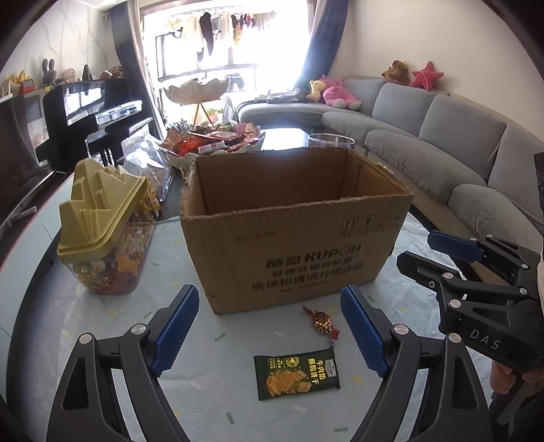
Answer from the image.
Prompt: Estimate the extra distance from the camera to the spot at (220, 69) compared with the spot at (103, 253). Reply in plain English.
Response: 2769 millimetres more distance.

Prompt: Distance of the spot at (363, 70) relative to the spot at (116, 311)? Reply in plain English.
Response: They're about 3085 millimetres apart.

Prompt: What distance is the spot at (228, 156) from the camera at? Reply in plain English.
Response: Roughly 263 millimetres.

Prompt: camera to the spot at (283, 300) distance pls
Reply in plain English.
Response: It's roughly 245 millimetres from the lens.

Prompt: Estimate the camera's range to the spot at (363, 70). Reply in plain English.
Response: It's about 1884 millimetres away.

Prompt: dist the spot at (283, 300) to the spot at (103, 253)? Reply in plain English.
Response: About 240 millimetres, straight-line.

